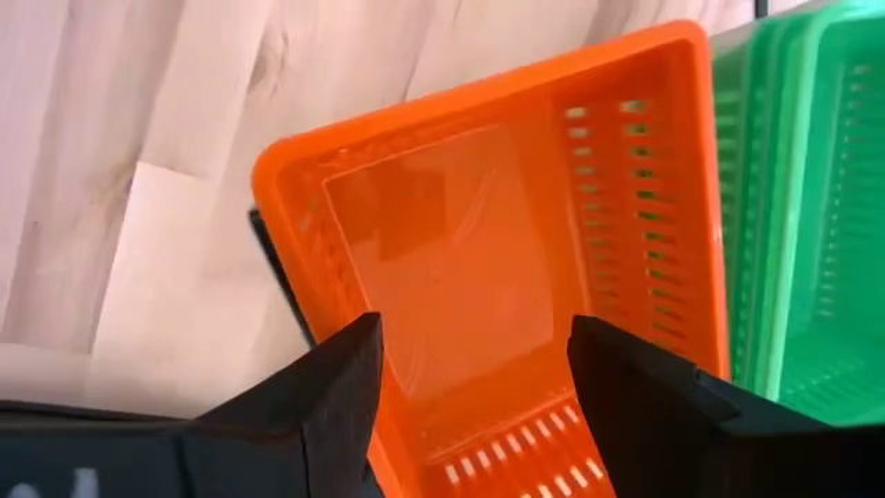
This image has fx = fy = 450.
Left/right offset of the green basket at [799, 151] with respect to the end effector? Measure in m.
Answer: Something like 0.089 m to the right.
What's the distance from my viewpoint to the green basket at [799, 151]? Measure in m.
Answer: Roughly 0.122 m from the viewpoint.
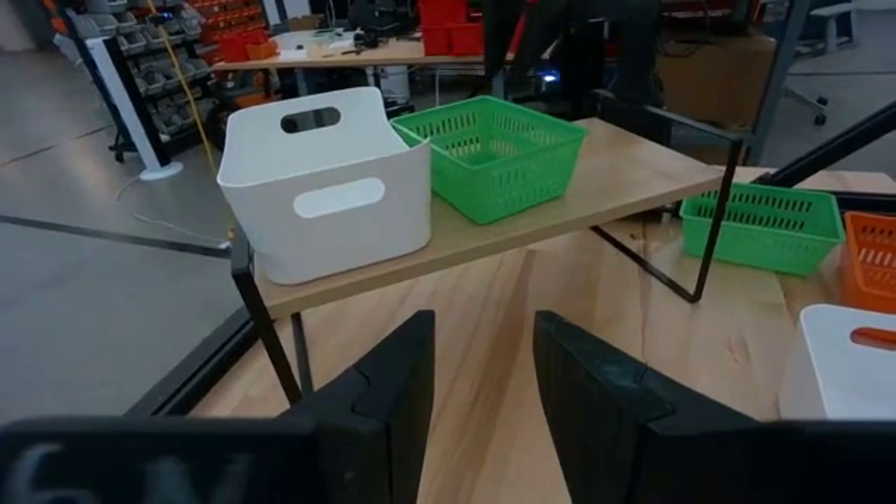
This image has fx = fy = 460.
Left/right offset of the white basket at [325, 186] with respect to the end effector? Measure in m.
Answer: Something like 0.086 m to the left.
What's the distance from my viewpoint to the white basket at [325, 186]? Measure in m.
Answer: Roughly 0.273 m from the viewpoint.
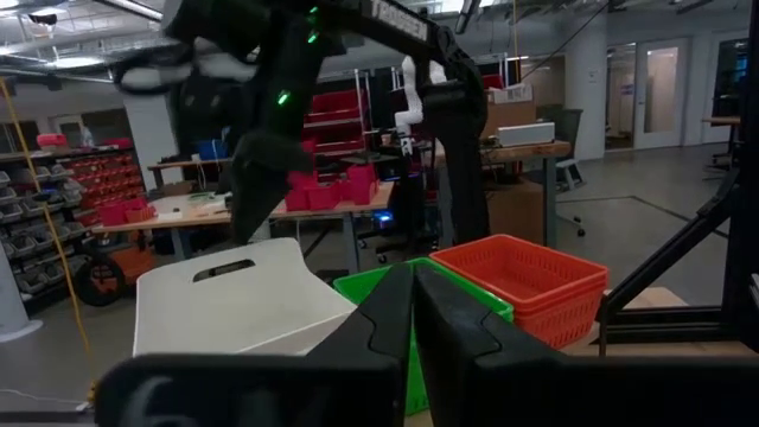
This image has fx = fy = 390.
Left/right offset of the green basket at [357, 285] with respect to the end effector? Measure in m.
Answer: Something like 0.038 m to the left.
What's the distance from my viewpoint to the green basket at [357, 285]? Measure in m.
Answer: Roughly 0.413 m from the viewpoint.
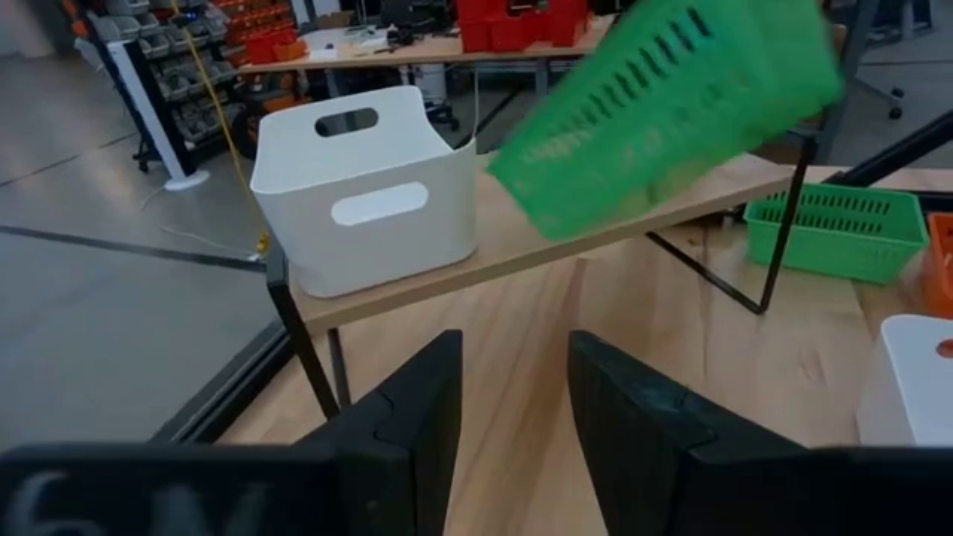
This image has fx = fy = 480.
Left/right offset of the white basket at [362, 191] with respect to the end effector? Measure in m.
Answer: Something like 0.077 m to the left.
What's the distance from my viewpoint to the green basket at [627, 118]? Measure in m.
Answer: Roughly 0.240 m from the viewpoint.
